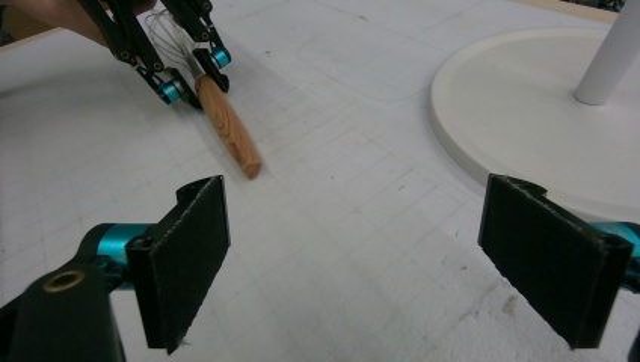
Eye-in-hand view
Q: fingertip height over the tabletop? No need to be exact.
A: 69 mm
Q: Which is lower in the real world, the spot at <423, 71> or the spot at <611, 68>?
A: The spot at <423, 71>
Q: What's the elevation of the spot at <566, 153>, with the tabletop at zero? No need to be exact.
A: 15 mm
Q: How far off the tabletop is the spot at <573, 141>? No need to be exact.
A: 15 mm
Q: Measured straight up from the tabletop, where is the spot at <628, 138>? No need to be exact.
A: 16 mm
